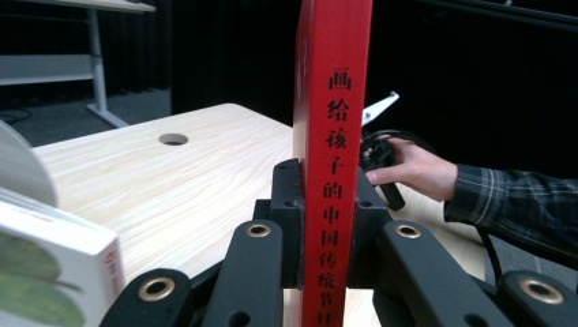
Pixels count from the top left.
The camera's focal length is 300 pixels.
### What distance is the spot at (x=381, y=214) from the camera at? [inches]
3.0

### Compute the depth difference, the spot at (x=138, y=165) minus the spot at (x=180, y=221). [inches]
3.1

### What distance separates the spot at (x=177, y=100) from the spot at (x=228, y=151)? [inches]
52.9

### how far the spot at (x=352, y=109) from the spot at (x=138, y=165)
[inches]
17.3

